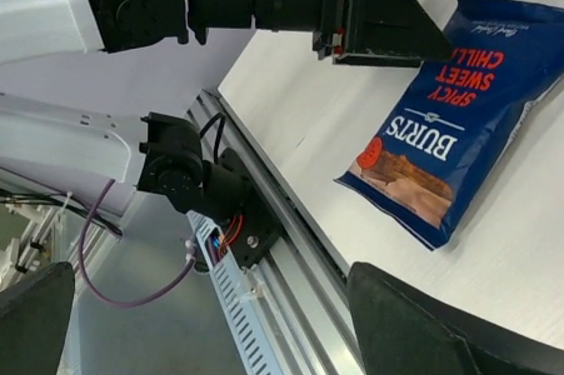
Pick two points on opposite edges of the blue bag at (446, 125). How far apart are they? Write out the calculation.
Physical size ≈ 19.0 cm
Endpoints: (383, 210), (539, 4)
Size in the image = √((539 - 383)² + (210 - 4)²) = 258 px
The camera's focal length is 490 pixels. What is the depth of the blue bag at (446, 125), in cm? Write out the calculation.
Depth = focal length · physical size / size in the image = 490 · 19.0 / 258 = 36.1 cm
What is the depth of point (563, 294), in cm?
29.0
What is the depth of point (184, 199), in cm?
54.5
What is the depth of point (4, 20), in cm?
39.1
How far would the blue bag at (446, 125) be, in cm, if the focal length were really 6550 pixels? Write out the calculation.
Depth = focal length · physical size / size in the image = 6550 · 19.0 / 258 = 482.4 cm
